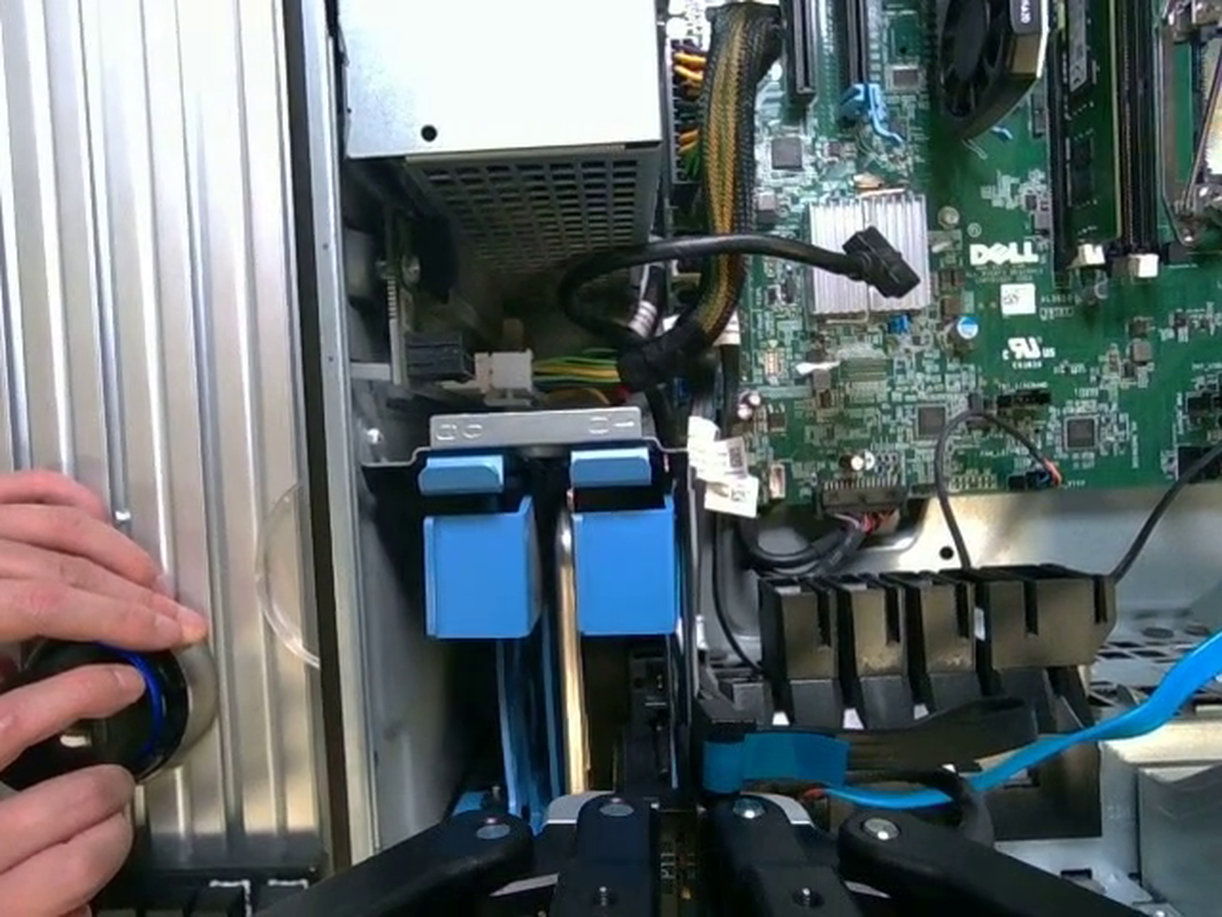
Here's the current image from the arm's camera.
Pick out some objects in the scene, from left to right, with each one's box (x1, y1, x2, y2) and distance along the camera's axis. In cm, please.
- ribbed metal panel: [0, 0, 321, 865]; 32.5 cm
- silver heatsink: [340, 0, 666, 277]; 14.8 cm
- black power cable: [558, 229, 918, 348]; 22.5 cm
- black power cable: [712, 516, 764, 676]; 30.7 cm
- black power cable: [735, 520, 846, 573]; 29.1 cm
- green motherboard: [741, 0, 1222, 506]; 29.5 cm
- black plastic bracket: [760, 581, 844, 730]; 22.4 cm
- silver heatsink: [806, 195, 932, 317]; 28.4 cm
- black plastic bracket: [829, 577, 915, 730]; 22.3 cm
- black cooling fan: [938, 0, 1050, 138]; 23.6 cm
- black power cable: [1109, 443, 1222, 581]; 25.7 cm

